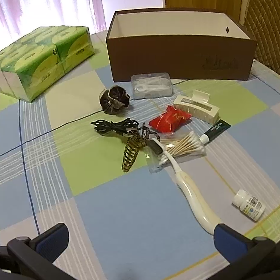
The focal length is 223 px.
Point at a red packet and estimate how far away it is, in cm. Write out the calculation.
Position in the image: (170, 119)
Opposite edges: (163, 112), (177, 129)
Size in the image = sqrt((177 - 163)^2 + (129 - 112)^2) = 22 px
True size: about 3.8 cm
Depth = focal length * true size / size in the image = 223 * 3.8 / 22 = 38.5 cm
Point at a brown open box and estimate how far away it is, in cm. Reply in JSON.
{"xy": [180, 57], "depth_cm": 44.1}
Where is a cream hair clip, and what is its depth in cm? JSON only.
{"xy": [196, 107], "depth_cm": 39.1}
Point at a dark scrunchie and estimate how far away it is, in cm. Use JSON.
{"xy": [114, 100], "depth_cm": 39.9}
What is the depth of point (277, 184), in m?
0.316
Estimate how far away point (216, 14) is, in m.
0.529
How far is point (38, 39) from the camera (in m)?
0.511
